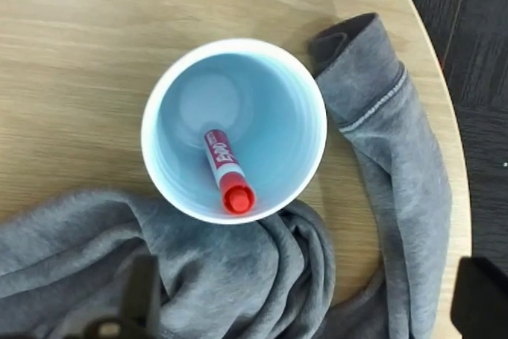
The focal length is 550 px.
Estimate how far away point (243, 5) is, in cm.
37.7
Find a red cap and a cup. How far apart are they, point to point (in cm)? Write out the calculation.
Red cap: at (236, 190), depth ~ 29.2 cm
Cup: at (239, 89), depth ~ 37.5 cm
Offset across the image ~ 7.3 cm
Depth offset = 37.5 - 29.2 = 8.3 cm
Straight-line distance = sqrt(offset across the image**2 + depth offset**2) = sqrt(7.3**2 + 8.3**2) = 11.1 cm
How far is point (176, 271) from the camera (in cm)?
32.8
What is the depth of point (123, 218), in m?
0.365
